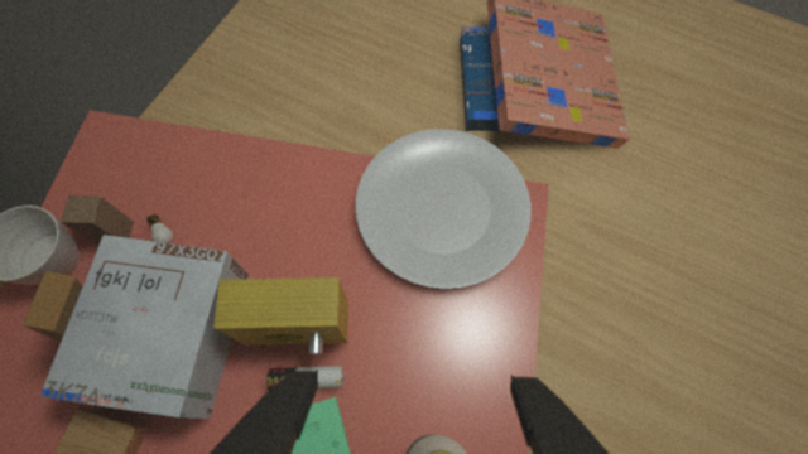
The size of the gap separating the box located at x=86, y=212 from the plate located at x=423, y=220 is 8.9 inches.
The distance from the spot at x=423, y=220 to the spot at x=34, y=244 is 15.0 inches.
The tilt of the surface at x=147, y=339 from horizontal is 0 degrees.
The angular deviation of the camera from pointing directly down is 22 degrees.
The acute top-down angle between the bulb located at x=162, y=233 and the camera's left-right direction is 55 degrees.
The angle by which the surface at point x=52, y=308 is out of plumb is 66 degrees.
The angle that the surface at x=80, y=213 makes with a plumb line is 90 degrees.
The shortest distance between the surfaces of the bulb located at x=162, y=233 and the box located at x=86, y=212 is 0.7 inches.
